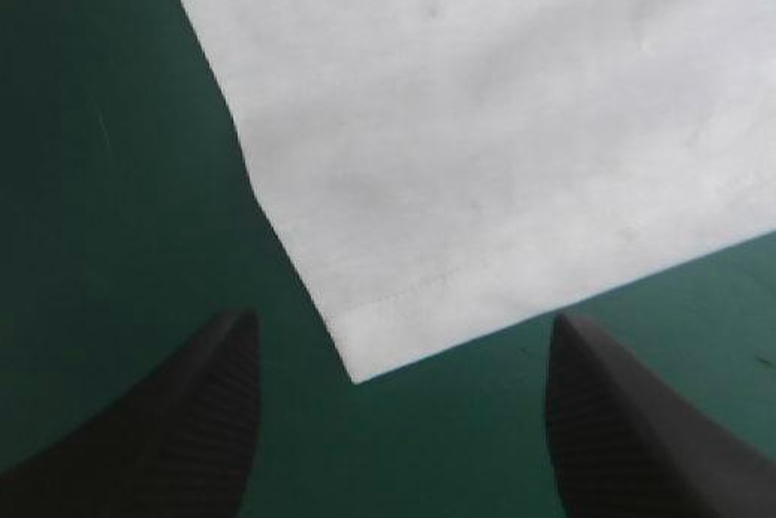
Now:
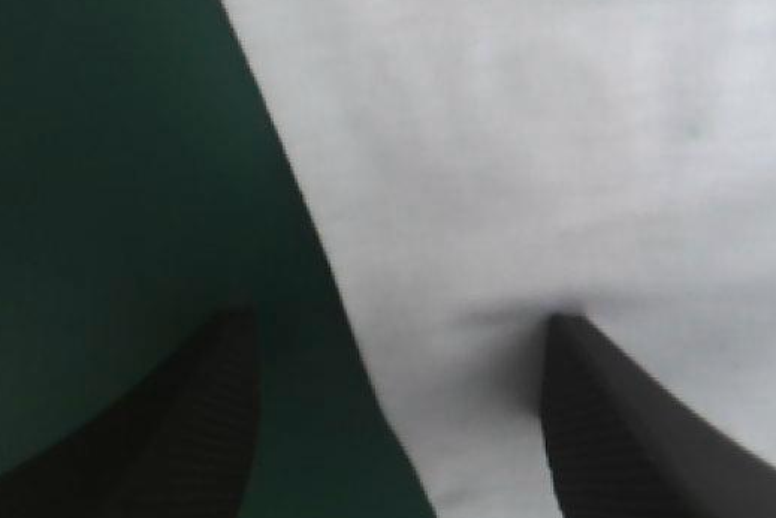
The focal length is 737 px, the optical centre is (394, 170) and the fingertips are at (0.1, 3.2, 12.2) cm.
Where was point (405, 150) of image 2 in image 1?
[270, 32]
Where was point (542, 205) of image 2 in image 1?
[354, 64]
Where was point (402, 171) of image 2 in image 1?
[270, 46]
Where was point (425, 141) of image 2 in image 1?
[282, 26]
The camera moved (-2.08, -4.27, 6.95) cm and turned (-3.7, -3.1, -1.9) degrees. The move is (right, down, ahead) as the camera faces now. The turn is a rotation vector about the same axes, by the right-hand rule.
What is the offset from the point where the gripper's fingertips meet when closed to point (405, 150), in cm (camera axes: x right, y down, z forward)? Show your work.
In image 1: (270, 32)
Lens distortion: small
Without the rotation = (270, 32) rotated by (3.7, 3.1, 1.9) degrees = (315, -20)
Parallax in y = -20 − 150 = -170 px
Pixels from centre = -20 − 170 = -190 px
Depth = (focal length × move down − pixels from centre × move ahead) / parallax = (737 × (-4.27) − (-190) × 6.95) / (-170) = (-3146.99 − (-1320.5)) / (-170) = -1826.49 / (-170) = 10.7 cm
Right of the camera = (x − centre x) × depth / focal length = (405 − 394) × 10.7 / 737 = 0.2 cm
Down from the camera = (y − centre y) × depth / focal length = (150 − 170) × 10.7 / 737 = -0.3 cm
From the fingertips = (right, down, depth) − fingertips = (0.2, -0.3, 10.7) − (0.1, 3.2, 12.2) = (0.1, -3.5, -1.5) cm
Between the fingers? no
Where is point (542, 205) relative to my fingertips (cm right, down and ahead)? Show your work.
In image 1: (354, 64)
Lens distortion: small
Without the rotation = (354, 64) rotated by (3.7, 3.1, 1.9) degrees = (398, 14)
Parallax in y = 14 − 205 = -191 px
Pixels from centre = 14 − 170 = -156 px
Depth = (focal length × move down − pixels from centre × move ahead) / parallax = (737 × (-4.27) − (-156) × 6.95) / (-191) = (-3146.99 − (-1084.2)) / (-191) = -2062.79 / (-191) = 10.8 cm
Right of the camera = (x − centre x) × depth / focal length = (542 − 394) × 10.8 / 737 = 2.2 cm
Down from the camera = (y − centre y) × depth / focal length = (205 − 170) × 10.8 / 737 = 0.5 cm
From the fingertips = (right, down, depth) − fingertips = (2.2, 0.5, 10.8) − (0.1, 3.2, 12.2) = (2.1, -2.7, -1.4) cm
Between the fingers? no
